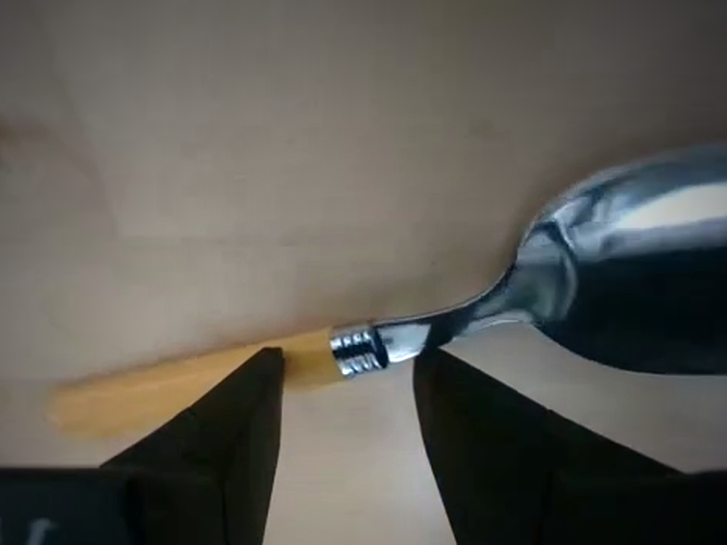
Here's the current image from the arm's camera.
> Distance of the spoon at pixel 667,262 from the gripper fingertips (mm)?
About 62 mm.
